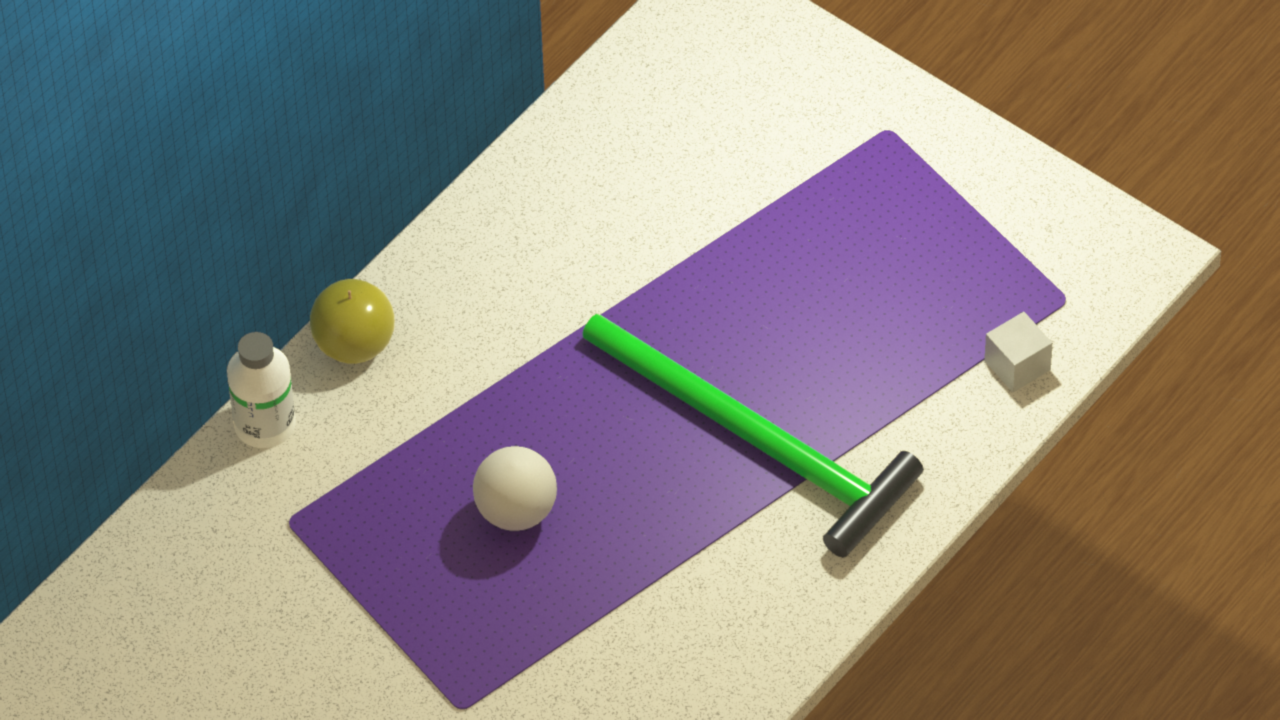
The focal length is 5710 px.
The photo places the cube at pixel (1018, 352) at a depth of 4.98 m.
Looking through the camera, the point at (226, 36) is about 5.13 m away.
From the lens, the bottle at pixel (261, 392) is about 4.92 m away.
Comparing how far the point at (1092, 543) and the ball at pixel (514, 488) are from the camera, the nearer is the ball at pixel (514, 488).
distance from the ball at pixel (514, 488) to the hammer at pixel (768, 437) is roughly 0.24 m
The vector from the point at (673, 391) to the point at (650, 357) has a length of 0.04 m.
